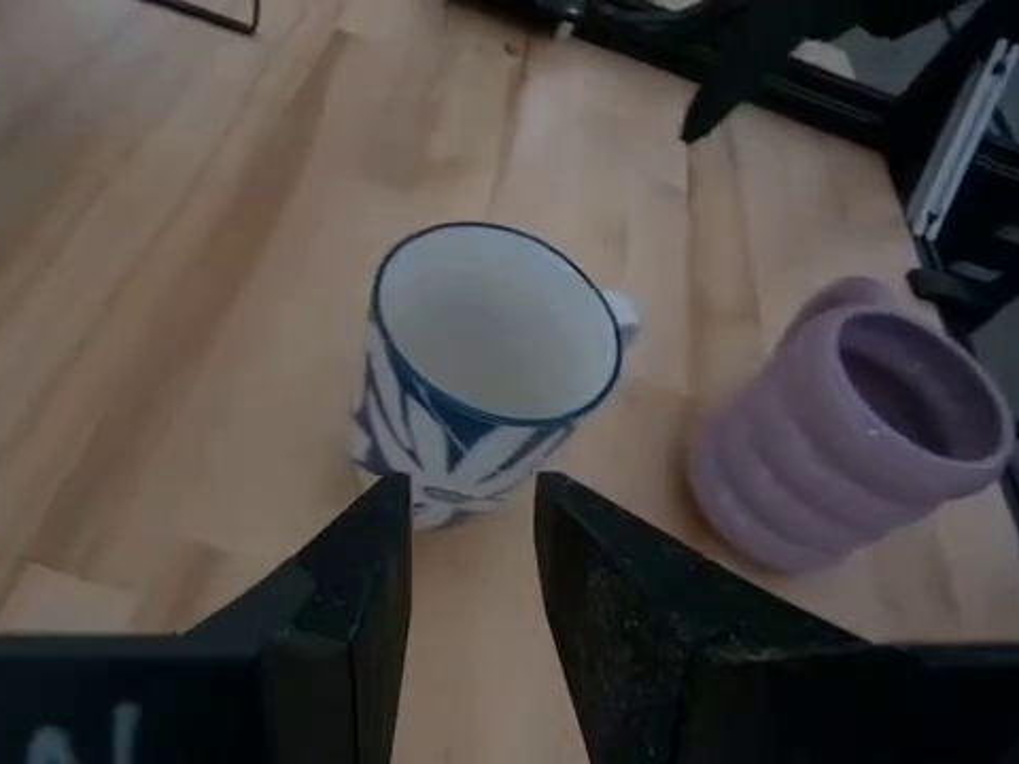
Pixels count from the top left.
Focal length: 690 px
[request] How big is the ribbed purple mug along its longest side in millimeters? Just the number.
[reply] 122
